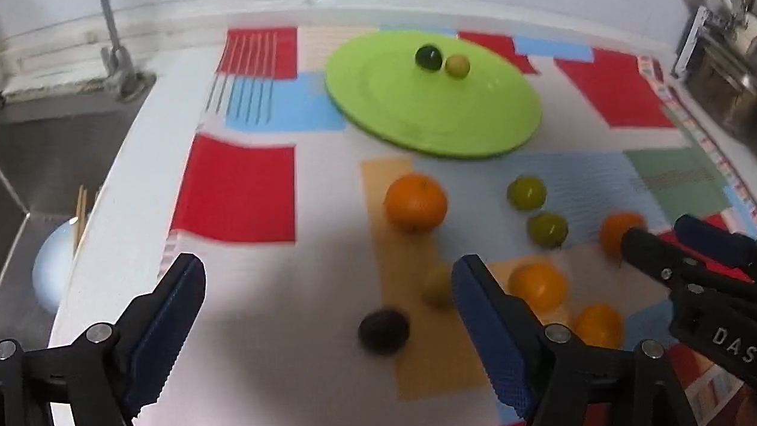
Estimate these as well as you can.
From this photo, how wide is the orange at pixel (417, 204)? I'd say 1.6 inches.
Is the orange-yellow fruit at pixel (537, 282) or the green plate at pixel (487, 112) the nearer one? The nearer one is the orange-yellow fruit.
